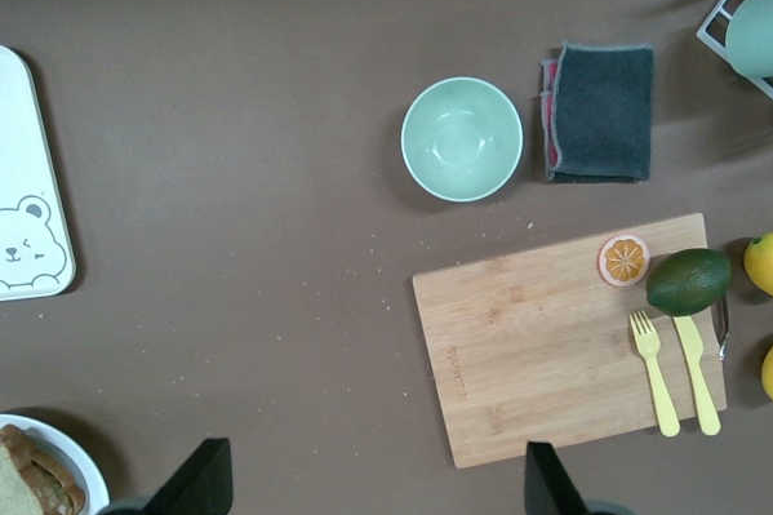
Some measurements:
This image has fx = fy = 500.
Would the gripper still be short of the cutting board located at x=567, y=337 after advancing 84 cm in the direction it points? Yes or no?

no

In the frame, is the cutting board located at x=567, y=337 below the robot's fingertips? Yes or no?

No.

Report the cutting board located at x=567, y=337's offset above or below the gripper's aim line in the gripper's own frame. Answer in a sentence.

Move the gripper 6.1 cm down.

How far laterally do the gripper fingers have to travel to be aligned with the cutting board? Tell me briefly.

Probably 18.6 cm to the right.

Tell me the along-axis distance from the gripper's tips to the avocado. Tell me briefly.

Looks like 33.4 cm.

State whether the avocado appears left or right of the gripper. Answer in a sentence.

I'd say right.

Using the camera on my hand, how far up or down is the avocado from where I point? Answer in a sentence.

Jog 1.1 cm up.

